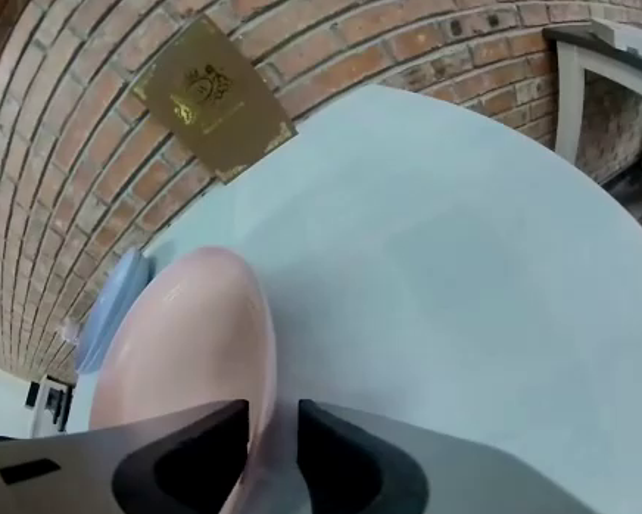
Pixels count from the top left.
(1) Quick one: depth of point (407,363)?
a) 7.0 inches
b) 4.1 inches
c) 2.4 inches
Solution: b
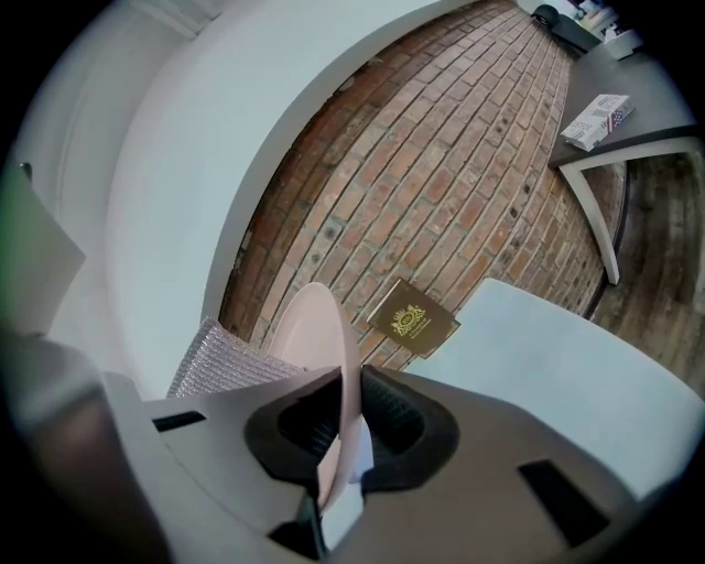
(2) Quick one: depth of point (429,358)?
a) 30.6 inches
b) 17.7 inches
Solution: b
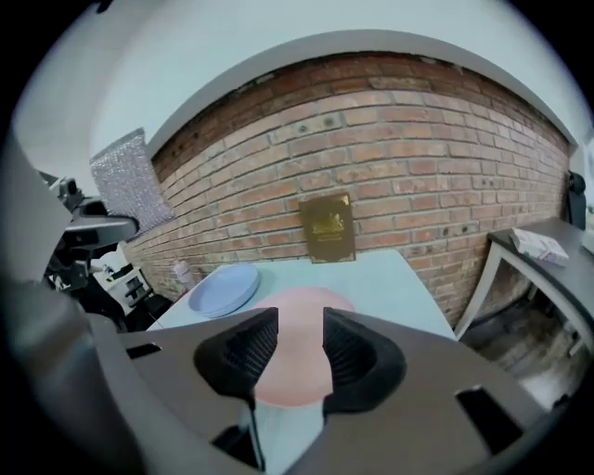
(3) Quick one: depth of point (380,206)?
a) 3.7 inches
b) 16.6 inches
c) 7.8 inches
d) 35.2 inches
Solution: b
